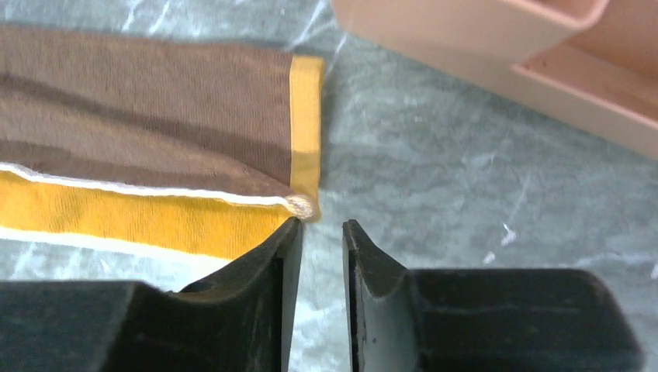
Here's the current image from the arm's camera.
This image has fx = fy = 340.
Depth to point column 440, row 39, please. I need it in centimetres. about 12.9 cm
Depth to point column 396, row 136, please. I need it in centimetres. about 18.0 cm
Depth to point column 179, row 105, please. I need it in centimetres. about 18.4 cm
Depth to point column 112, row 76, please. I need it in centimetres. about 18.7 cm
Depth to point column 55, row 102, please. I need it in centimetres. about 19.1 cm
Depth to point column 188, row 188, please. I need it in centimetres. about 18.7 cm
